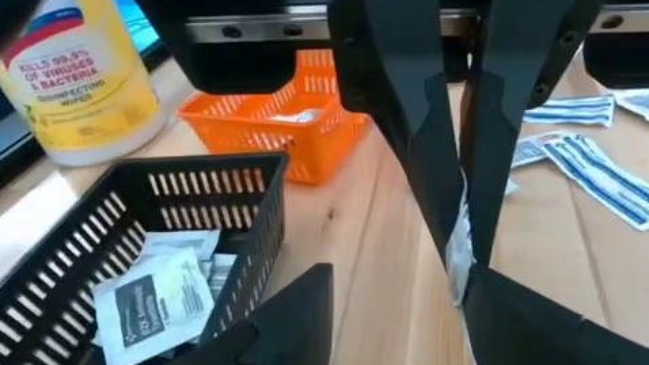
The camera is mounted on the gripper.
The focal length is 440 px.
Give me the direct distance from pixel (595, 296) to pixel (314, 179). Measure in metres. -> about 0.185 meters
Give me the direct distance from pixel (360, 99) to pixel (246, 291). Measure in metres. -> about 0.105 meters
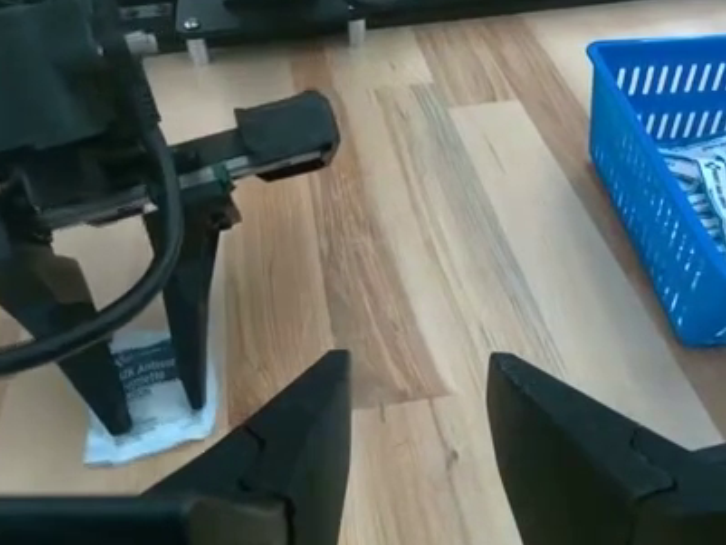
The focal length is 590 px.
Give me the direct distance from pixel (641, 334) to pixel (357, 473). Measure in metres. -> about 0.127 meters
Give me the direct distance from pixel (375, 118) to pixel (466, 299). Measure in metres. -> about 0.140 meters
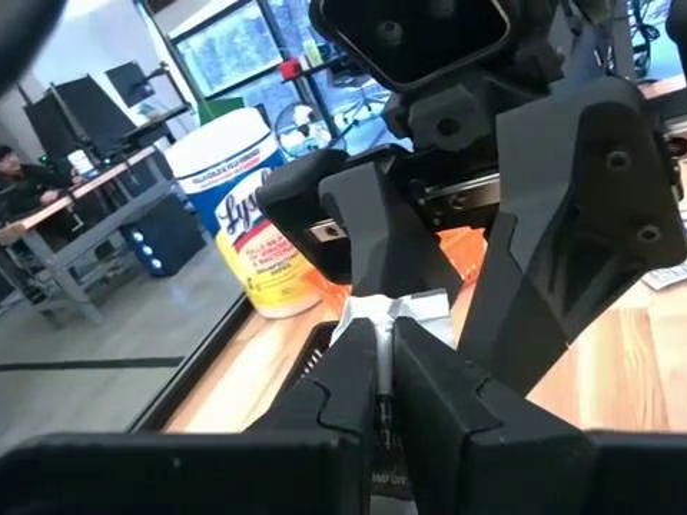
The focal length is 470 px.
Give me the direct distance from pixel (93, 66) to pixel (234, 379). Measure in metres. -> about 4.653 meters
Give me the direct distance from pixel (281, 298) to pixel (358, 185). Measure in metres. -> about 0.362 meters
